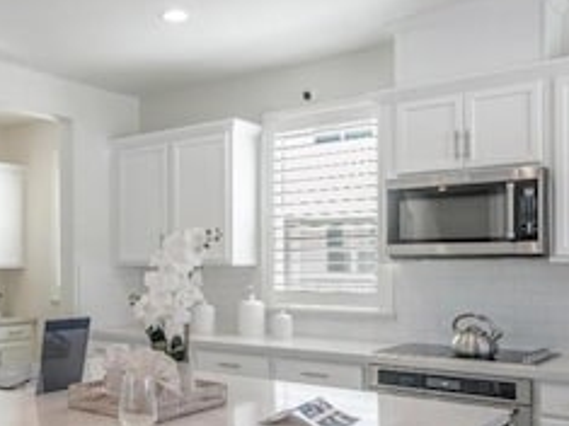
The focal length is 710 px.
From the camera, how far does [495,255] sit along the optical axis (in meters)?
3.74

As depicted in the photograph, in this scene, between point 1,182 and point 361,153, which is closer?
point 361,153

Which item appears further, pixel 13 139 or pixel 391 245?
pixel 13 139

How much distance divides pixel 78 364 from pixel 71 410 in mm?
284

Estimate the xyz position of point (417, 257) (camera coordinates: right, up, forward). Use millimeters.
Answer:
(674, -248, 4009)

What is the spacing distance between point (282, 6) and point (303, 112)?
90cm

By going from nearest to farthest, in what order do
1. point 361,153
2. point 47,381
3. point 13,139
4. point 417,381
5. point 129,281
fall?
1. point 47,381
2. point 417,381
3. point 361,153
4. point 129,281
5. point 13,139

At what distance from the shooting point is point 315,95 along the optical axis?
16.1 feet

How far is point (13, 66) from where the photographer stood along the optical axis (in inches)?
182

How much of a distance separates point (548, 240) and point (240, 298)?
2.12 meters

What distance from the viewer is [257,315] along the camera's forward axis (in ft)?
15.4

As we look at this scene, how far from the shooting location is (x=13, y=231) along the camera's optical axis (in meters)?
6.31

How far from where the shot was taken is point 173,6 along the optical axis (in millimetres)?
3767

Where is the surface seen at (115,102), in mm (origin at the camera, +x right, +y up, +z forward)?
(-1341, 861, 5493)

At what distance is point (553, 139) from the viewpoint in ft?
12.3

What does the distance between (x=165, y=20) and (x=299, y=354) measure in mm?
2007

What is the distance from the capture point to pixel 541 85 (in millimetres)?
3799

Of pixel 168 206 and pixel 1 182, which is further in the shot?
pixel 1 182

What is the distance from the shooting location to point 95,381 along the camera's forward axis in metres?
2.36

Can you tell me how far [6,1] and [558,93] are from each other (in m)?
2.74

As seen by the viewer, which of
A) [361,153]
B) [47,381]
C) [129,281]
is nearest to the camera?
[47,381]

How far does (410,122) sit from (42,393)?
2558mm

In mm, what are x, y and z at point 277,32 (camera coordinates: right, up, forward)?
(-75, 1044, 4307)
